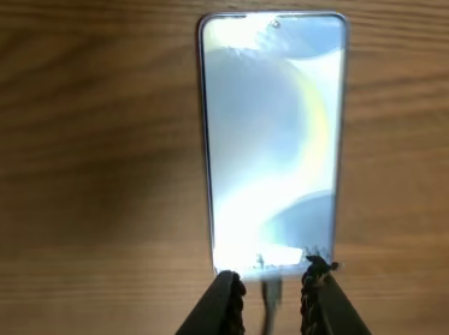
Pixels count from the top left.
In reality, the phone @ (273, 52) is 74 millimetres wide.
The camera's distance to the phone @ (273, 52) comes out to 195 millimetres.
